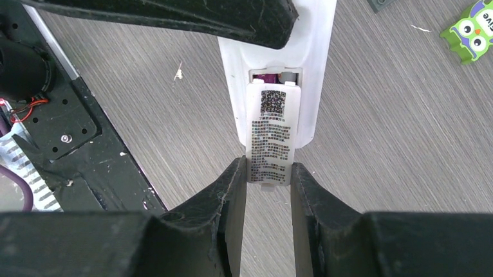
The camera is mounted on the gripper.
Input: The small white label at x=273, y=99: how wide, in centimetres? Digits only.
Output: 2.3
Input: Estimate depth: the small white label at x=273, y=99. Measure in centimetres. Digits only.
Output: 12.1
